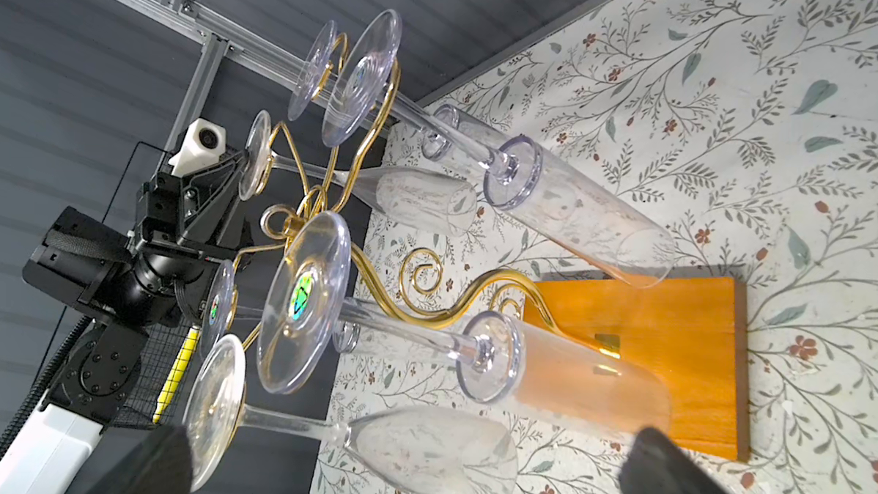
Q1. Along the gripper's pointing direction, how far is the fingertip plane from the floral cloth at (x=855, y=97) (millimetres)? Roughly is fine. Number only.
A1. 286

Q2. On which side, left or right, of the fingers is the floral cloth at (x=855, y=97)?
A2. right

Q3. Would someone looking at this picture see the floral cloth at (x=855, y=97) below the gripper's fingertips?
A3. no

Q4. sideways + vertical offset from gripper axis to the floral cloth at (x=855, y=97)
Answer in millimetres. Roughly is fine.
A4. 338 to the right, then 30 down

